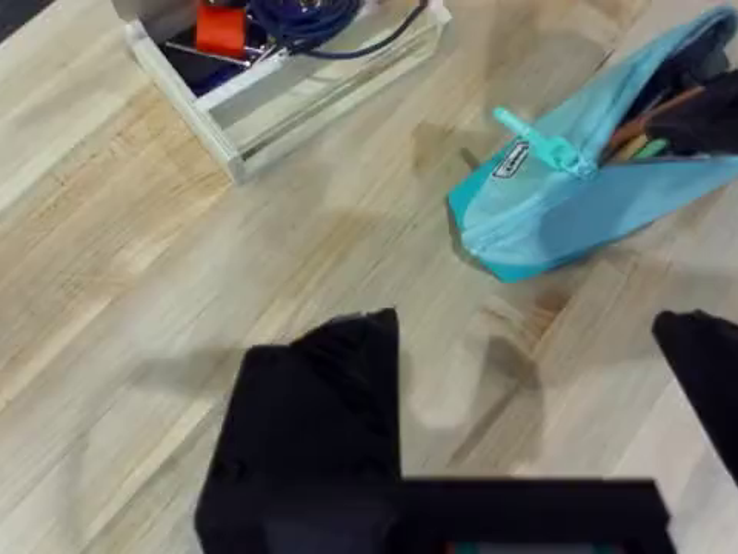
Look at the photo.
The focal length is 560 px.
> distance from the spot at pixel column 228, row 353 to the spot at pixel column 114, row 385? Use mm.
69 millimeters
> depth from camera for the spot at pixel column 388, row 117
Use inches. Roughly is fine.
16 inches
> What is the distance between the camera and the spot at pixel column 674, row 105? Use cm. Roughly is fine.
21 centimeters
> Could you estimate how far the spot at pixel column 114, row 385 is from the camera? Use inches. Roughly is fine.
14 inches
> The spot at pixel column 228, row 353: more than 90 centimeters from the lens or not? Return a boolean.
false
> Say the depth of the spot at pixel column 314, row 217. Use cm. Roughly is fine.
38 centimeters
